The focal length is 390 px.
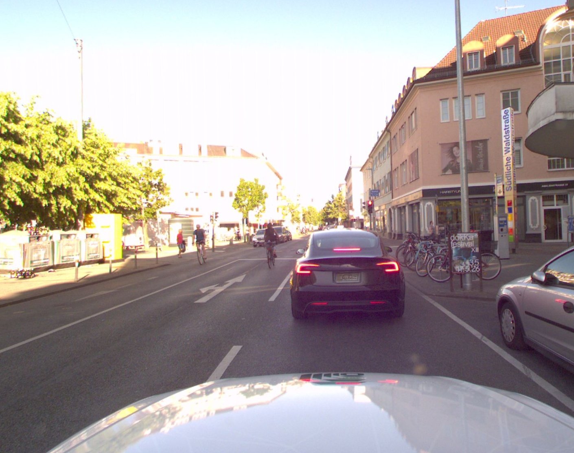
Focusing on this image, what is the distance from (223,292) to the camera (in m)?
9.56

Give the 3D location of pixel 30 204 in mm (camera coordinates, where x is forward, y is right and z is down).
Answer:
(17743, -10567, -905)

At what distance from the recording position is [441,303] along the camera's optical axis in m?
7.11

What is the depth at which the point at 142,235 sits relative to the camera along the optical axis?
3708cm

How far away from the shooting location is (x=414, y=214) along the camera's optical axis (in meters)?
31.4

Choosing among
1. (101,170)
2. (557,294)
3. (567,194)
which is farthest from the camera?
(567,194)

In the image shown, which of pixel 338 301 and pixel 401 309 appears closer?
pixel 338 301

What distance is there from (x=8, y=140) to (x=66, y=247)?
4496 mm

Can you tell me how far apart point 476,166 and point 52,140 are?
76.7 ft

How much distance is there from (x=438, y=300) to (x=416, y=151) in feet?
74.4

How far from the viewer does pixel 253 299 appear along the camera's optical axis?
846 centimetres

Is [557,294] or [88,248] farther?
[88,248]

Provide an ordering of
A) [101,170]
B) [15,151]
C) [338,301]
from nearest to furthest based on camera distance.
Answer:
[338,301] → [15,151] → [101,170]

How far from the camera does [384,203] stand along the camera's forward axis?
43908 mm

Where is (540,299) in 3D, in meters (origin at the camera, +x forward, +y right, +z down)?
(3.76, 2.58, 0.73)

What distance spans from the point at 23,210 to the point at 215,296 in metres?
13.0

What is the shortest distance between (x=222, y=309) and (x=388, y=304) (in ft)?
10.6

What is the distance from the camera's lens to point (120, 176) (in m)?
22.7

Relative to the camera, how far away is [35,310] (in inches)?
367

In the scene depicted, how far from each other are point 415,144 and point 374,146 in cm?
1975

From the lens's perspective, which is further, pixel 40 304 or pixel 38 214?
pixel 38 214

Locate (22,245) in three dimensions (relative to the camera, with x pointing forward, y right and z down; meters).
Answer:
(15.26, -9.37, 0.64)

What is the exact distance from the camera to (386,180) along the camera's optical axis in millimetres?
41698
